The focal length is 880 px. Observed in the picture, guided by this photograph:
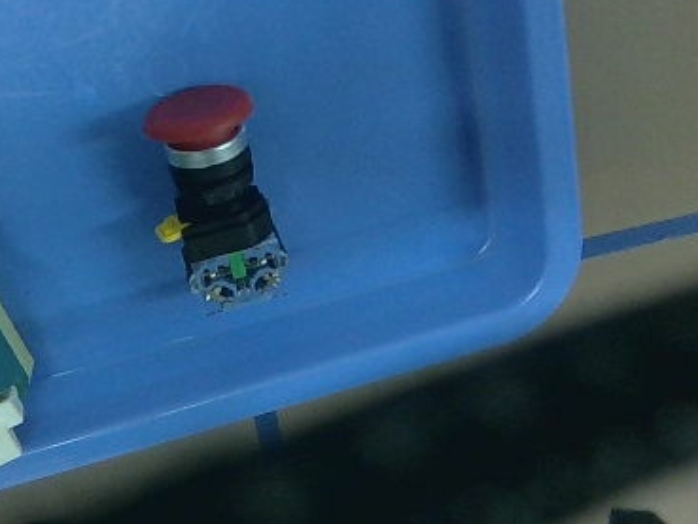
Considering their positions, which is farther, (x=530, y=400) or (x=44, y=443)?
(x=530, y=400)

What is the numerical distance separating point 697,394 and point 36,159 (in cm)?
32.3

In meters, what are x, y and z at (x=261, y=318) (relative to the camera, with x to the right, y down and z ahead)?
(-0.036, 0.023, 0.358)

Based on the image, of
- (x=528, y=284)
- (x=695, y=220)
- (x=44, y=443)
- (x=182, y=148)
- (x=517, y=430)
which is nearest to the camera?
(x=182, y=148)

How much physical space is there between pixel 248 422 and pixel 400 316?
0.272 ft

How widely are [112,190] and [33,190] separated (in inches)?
1.13

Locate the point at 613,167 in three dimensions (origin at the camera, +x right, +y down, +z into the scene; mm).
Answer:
(108, -39, 372)

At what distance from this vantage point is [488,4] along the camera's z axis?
0.31m

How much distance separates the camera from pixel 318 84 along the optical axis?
12.72 inches

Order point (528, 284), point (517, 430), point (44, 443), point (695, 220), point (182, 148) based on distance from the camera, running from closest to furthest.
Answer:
point (182, 148) < point (44, 443) < point (528, 284) < point (695, 220) < point (517, 430)

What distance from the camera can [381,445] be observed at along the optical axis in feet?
1.32

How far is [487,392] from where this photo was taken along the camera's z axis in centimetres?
40.6

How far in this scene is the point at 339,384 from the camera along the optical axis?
1.144ft

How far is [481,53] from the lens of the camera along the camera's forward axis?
12.88 inches

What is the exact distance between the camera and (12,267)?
0.32 metres

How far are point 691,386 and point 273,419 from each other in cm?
20.1

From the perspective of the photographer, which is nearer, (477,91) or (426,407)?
(477,91)

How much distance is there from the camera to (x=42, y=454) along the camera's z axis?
0.33 meters

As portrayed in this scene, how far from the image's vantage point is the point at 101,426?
33.2 cm

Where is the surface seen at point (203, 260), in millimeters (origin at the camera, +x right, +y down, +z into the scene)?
(-51, -1, 307)

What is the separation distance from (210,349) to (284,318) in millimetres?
32

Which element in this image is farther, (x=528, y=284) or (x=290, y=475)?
(x=290, y=475)

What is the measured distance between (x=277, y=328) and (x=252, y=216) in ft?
0.22
